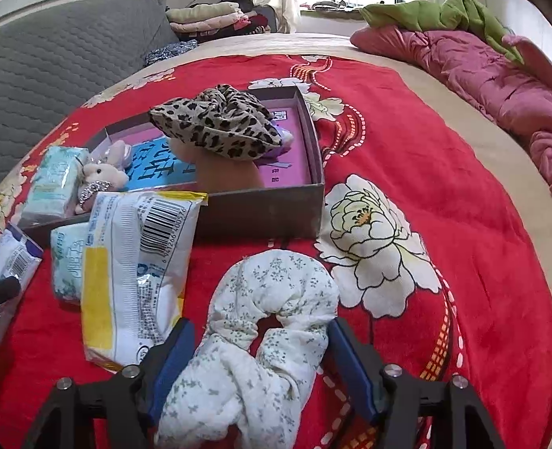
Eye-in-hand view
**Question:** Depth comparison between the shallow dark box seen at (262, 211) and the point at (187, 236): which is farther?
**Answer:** the shallow dark box seen at (262, 211)

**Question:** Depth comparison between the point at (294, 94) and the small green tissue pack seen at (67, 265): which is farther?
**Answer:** the point at (294, 94)

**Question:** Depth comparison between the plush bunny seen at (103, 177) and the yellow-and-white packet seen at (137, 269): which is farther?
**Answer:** the plush bunny

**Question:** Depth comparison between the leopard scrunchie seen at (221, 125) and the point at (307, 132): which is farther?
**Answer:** the point at (307, 132)

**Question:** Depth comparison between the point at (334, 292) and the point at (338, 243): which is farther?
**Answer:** the point at (338, 243)

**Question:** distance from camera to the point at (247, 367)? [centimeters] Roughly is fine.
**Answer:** roughly 8 cm

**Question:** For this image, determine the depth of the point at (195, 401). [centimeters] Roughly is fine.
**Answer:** roughly 7 cm

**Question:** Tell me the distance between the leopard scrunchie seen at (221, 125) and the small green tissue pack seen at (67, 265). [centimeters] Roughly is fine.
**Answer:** roughly 14 cm

